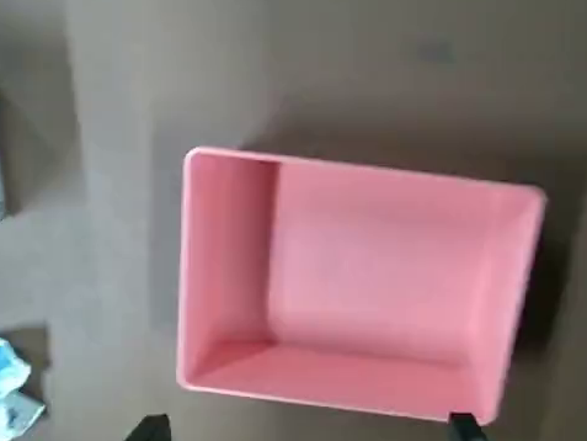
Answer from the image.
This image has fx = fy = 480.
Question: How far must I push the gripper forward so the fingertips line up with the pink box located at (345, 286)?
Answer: Estimated 39.4 centimetres.

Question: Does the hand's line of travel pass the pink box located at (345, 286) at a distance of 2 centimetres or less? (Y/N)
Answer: N

